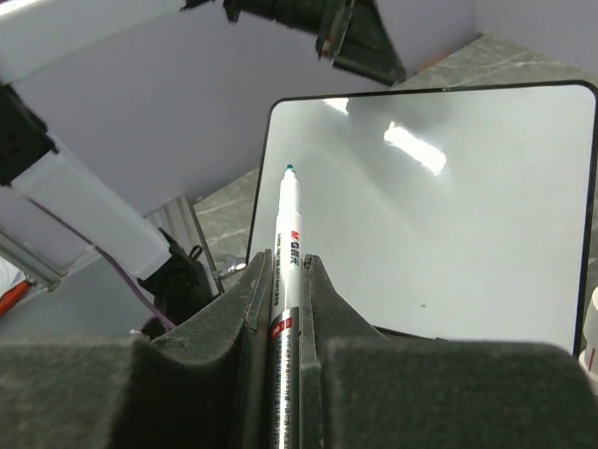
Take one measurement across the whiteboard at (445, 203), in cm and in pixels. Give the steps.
Physical size ≈ 40.8 cm
Endpoints: (259, 185), (589, 218)
Size in the image = √((589 - 259)² + (218 - 185)²) = 332 px
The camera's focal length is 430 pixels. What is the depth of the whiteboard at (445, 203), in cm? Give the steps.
Depth = focal length × physical size / size in the image = 430 × 40.8 / 332 = 52.8 cm
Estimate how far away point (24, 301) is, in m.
0.82
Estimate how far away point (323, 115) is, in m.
0.60
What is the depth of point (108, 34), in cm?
39.4
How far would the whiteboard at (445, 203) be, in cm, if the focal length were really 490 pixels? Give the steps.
Depth = focal length × physical size / size in the image = 490 × 40.8 / 332 = 60.2 cm
